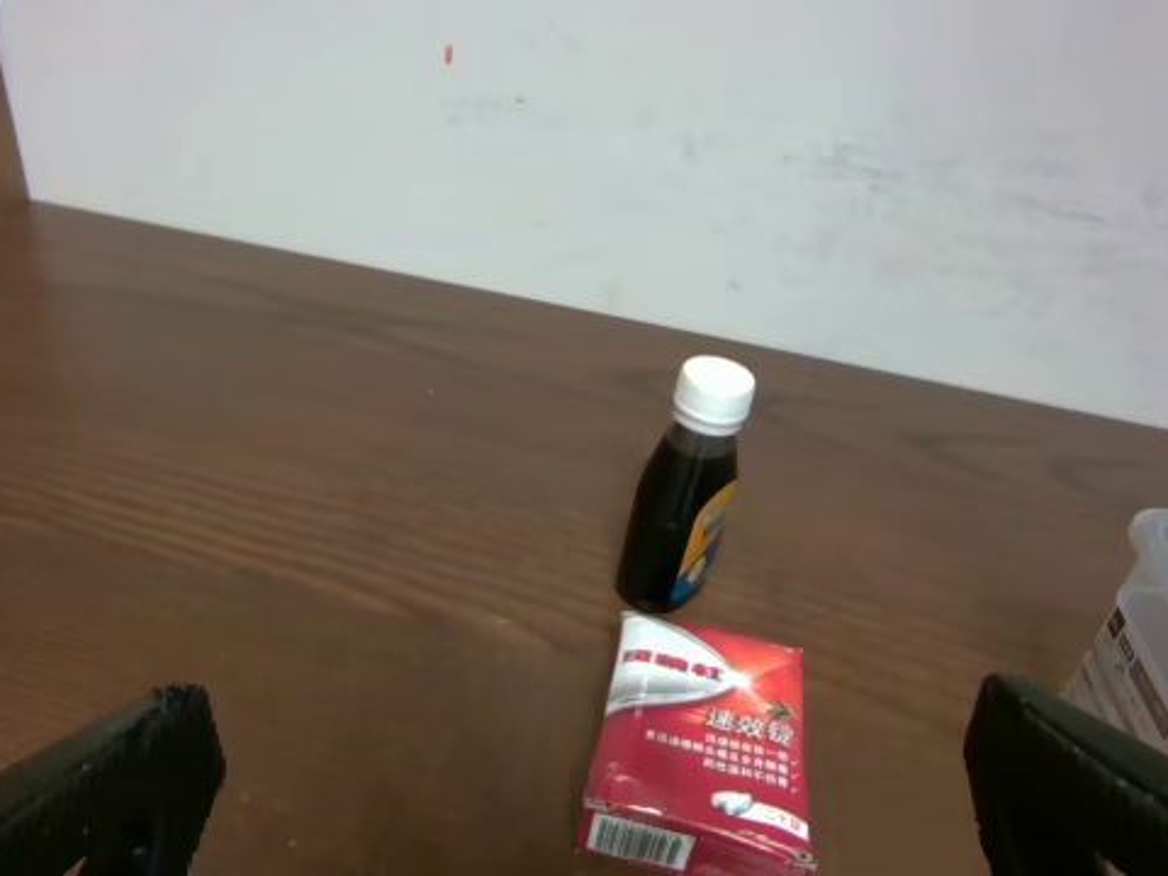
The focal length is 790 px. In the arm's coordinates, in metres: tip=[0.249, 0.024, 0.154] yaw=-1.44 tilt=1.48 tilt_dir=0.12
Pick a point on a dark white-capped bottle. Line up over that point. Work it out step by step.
Dark white-capped bottle: pixel (684, 487)
Where the gripper would land: below the image
Gap right in the image ≈ 0.061 m
Gap up in the image ≈ 0.200 m
Image right, in the arm's axes = (cos(yaw), sin(yaw)) = (cos(-1.44), sin(-1.44)) = (0.130, -0.991)
Image up, in the arm's axes = (-sin(yaw), cos(yaw)) = (0.991, 0.130)
Move = gap right * image right + gap up * image up = 0.061 * (0.130, -0.991) + 0.200 * (0.991, 0.130) = (0.206, -0.034) m
New position = tip + move = (0.249, 0.024) + (0.206, -0.034) = (0.455, -0.010) m
Length of the move = sqrt(0.206^2 + (-0.034)^2) = 0.209 m
Lined up to begin with (within 0.02 m)? 0.209 >= 0.02, so no
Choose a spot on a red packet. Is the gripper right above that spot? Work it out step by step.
Red packet: pixel (704, 745)
Where the gripper would land: below the image
Gap right in the image ≈ 0.064 m
Gap up in the image ≈ 0.101 m
Image right, in the arm's axes = (cos(yaw), sin(yaw)) = (cos(-1.44), sin(-1.44)) = (0.130, -0.991)
Image up, in the arm's axes = (-sin(yaw), cos(yaw)) = (0.991, 0.130)
Move = gap right * image right + gap up * image up = 0.064 * (0.130, -0.991) + 0.101 * (0.991, 0.130) = (0.108, -0.050) m
New position = tip + move = (0.249, 0.024) + (0.108, -0.050) = (0.357, -0.026) m
Length of the move = sqrt(0.108^2 + (-0.050)^2) = 0.119 m
Lined up (within 0.02 m)? 0.119 >= 0.02, so no
